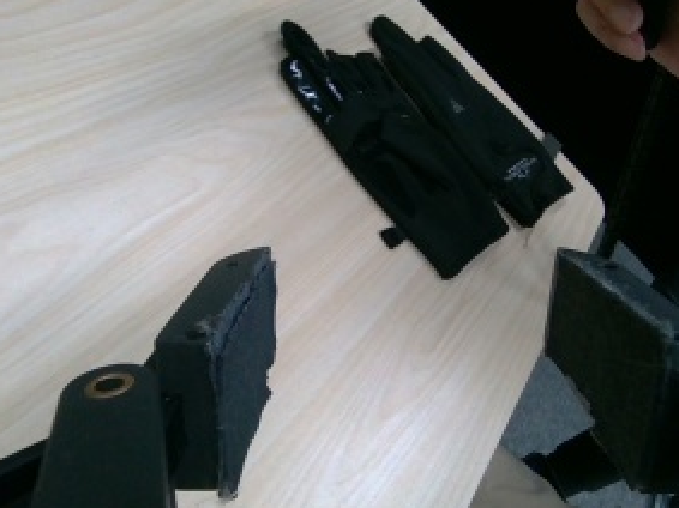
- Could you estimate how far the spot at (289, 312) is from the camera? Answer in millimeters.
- It's 285mm away.
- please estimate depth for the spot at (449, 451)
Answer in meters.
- The spot at (449, 451) sits about 0.291m away.
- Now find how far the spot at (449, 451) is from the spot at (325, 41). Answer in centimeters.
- The distance is about 31.0cm.
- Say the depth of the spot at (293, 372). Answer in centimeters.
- Roughly 27.0cm.
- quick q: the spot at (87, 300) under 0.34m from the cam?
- Yes.
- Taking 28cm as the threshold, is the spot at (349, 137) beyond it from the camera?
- Yes.
